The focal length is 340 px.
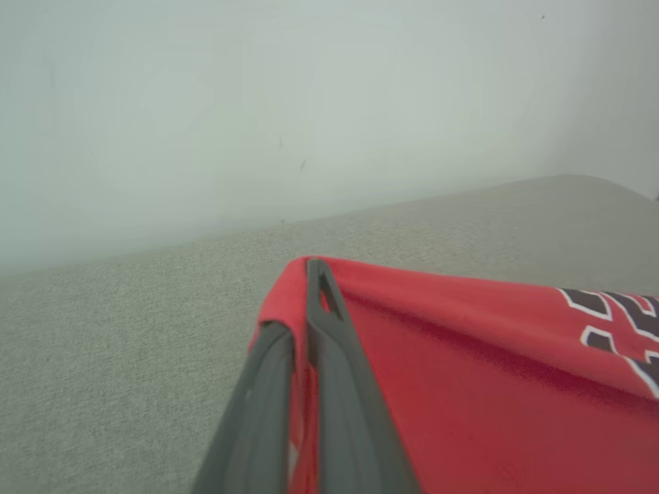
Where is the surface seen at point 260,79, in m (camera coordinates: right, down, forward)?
(-0.081, -0.196, 0.391)

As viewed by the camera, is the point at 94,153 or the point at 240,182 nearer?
the point at 94,153

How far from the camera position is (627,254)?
376 millimetres

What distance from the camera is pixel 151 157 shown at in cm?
38.0

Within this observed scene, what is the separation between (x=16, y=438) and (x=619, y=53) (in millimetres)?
958

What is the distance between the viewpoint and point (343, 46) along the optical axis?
16.30 inches

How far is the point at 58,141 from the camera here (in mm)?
329

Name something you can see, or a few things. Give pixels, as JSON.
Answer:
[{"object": "red cloth", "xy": [478, 383]}]

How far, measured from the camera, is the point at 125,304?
231 mm

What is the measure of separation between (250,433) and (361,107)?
474mm

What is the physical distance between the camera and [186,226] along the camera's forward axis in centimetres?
44.6

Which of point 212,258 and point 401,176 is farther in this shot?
point 401,176

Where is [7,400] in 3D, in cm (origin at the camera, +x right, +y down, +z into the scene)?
(-18.2, 8.7, 16.3)

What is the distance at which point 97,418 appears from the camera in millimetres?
163

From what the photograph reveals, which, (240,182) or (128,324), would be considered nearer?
(128,324)

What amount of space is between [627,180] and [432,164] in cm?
67.8

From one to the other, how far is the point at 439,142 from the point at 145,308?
0.509 m

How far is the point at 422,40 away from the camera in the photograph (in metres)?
0.456
